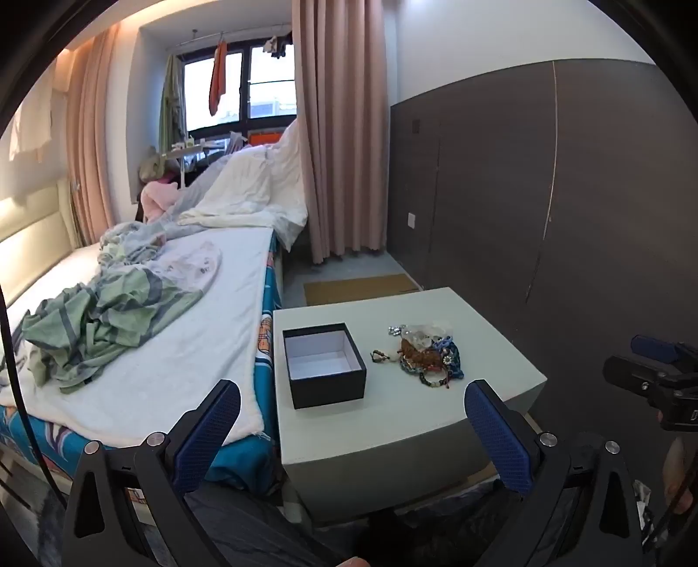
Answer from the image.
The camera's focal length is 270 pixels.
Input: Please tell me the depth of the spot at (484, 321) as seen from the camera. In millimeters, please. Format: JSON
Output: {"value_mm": 531}
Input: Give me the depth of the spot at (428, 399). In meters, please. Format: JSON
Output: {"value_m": 0.368}
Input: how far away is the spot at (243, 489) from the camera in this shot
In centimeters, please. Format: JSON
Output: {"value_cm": 28.6}
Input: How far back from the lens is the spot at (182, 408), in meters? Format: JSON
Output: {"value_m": 0.328}
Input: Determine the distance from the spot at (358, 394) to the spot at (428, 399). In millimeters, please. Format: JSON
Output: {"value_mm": 104}
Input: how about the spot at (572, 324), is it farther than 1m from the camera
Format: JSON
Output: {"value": false}
